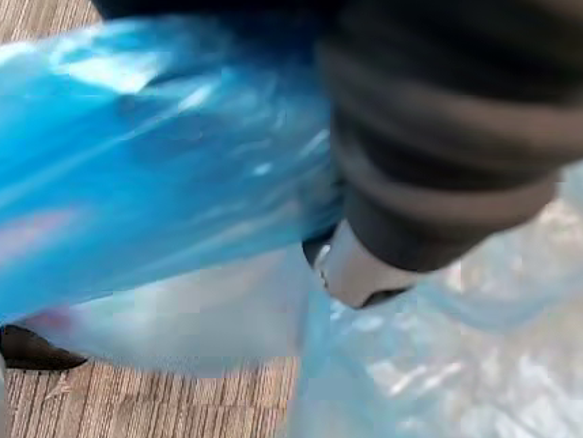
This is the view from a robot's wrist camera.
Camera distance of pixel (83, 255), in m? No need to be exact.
Roughly 0.09 m.
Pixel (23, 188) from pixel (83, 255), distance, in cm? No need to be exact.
I'd say 2 cm.
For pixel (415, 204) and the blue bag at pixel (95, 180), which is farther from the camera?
The blue bag at pixel (95, 180) is deeper.
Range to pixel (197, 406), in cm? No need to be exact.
I'd say 56 cm.
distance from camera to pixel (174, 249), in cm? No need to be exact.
That's 9 cm.
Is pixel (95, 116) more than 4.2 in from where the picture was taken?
No
